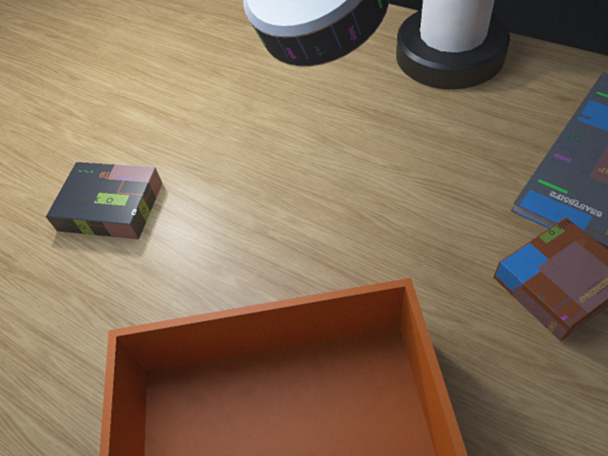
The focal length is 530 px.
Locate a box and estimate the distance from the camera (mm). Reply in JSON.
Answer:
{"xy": [564, 277], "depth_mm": 448}

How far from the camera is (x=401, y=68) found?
66.0 cm

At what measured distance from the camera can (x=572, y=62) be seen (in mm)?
647

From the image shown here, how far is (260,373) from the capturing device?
447 millimetres

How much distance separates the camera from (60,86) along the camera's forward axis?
0.709 meters

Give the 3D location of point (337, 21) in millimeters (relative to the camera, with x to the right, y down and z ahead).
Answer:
(18, -114, 293)

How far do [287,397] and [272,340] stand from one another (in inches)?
1.86

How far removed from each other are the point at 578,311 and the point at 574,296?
0.042 feet

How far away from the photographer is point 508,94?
24.56 inches

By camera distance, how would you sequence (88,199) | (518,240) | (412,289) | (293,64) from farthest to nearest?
(88,199) > (518,240) > (412,289) > (293,64)

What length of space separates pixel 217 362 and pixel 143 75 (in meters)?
0.430

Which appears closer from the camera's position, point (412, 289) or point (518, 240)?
point (412, 289)

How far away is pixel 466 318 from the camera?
18.28 inches

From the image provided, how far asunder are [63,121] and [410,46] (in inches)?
17.35

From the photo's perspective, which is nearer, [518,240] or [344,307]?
[344,307]

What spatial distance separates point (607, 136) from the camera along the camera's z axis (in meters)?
0.556

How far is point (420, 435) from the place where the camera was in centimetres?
40.8

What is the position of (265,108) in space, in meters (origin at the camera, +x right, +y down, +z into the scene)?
(-0.047, -0.145, 0.647)
